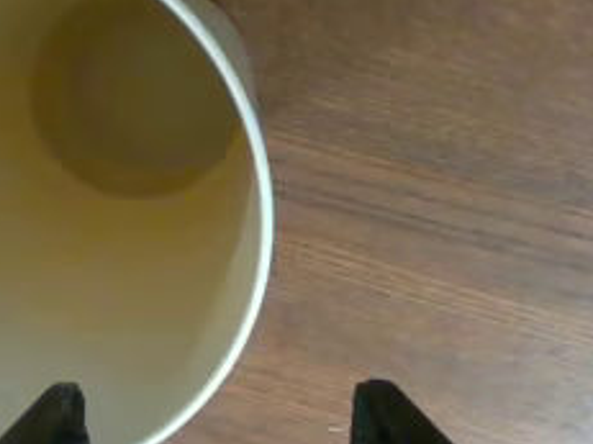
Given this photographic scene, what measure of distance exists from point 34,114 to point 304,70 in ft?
0.304

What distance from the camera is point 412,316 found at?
12.16 inches

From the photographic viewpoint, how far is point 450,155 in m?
0.292

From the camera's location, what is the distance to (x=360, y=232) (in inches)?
11.81

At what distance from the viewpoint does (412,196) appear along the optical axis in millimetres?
296

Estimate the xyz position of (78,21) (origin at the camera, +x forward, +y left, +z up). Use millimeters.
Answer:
(271, 74, 67)

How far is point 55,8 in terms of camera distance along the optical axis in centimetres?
26.1

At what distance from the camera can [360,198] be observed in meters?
0.297

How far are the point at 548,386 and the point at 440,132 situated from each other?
4.01 inches

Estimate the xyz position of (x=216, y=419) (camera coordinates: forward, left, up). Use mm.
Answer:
(321, 31, -73)

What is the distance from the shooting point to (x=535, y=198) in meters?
0.296

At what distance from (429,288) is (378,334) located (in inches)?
0.99

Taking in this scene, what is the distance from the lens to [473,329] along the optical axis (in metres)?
0.310

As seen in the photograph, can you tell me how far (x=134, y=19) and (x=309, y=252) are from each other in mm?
103

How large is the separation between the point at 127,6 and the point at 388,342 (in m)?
0.151

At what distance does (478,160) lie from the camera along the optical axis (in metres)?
0.293

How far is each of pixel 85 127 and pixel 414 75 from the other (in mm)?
114

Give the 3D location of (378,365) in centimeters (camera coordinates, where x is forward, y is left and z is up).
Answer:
(31.5, -2.9, -5.1)
